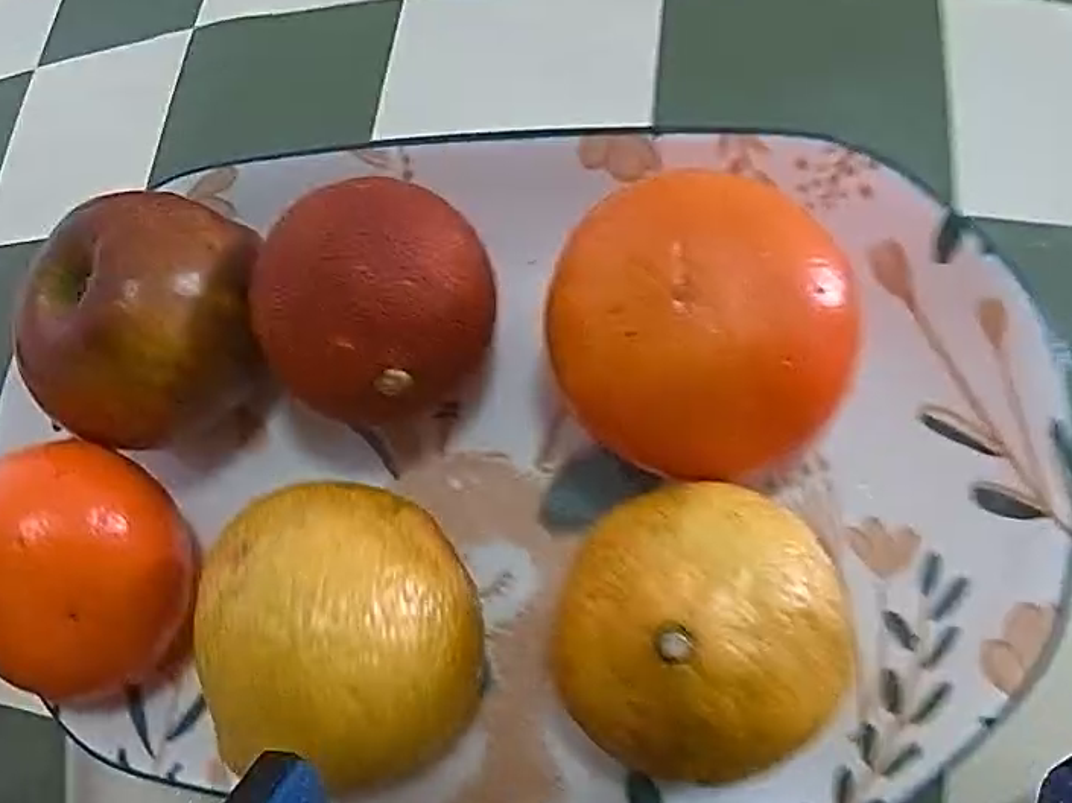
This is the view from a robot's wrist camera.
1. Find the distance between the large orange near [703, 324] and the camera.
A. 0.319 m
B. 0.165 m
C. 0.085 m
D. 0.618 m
B
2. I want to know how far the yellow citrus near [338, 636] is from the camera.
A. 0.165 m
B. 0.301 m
A
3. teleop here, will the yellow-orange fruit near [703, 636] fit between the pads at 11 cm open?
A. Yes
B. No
A
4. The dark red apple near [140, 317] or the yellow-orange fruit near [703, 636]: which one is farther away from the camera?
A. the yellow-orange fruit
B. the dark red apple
B
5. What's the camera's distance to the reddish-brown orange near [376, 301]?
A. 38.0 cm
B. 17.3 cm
B
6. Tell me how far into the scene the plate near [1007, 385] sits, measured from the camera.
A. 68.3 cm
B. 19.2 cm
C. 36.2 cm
B
